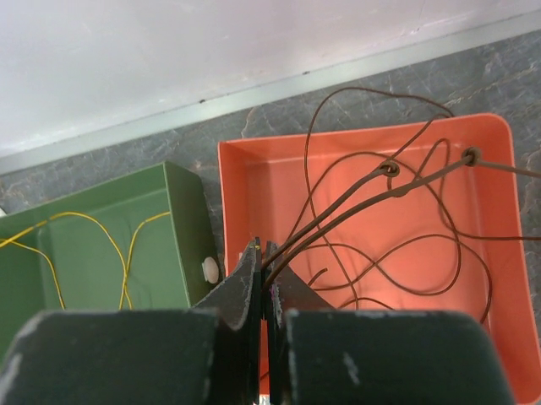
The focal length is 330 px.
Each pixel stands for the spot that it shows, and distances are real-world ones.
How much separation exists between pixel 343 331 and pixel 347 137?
0.229m

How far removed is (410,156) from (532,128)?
0.096m

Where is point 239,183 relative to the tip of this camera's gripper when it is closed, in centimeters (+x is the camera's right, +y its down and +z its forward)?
(-2.3, -3.7, 13.1)

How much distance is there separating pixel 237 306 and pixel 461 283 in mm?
244

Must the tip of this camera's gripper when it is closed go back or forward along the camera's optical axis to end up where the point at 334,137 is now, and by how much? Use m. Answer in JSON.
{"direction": "forward", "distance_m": 0.097}

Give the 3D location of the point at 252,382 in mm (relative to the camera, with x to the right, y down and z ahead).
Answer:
(-3, 34, 63)

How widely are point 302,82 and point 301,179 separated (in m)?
0.094

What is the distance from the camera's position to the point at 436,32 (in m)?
0.286

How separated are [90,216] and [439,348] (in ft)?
1.184

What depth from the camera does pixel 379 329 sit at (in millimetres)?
33

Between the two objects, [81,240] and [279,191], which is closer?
[279,191]

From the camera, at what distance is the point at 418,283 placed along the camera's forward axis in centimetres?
26.6

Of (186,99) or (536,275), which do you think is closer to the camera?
(536,275)

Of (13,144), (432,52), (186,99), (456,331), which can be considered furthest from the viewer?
(13,144)

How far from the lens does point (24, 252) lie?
12.85 inches

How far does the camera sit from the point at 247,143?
25.2 centimetres

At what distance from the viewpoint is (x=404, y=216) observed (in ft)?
0.896

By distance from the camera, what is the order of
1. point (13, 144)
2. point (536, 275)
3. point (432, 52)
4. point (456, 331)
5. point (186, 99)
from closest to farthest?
point (456, 331)
point (536, 275)
point (432, 52)
point (186, 99)
point (13, 144)

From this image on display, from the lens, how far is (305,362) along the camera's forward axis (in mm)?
32

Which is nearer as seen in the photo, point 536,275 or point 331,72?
point 536,275

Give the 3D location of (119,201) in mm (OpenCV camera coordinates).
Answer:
(-147, -2, 323)

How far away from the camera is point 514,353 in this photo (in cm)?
21.9

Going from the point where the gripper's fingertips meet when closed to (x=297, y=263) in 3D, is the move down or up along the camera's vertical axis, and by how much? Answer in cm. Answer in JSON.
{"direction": "down", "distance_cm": 3.2}

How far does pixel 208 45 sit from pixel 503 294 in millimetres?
287

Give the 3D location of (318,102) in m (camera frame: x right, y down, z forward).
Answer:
(0.045, -0.092, 0.302)

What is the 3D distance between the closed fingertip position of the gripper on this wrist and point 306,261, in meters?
0.143

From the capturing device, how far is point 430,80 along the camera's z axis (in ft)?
0.928
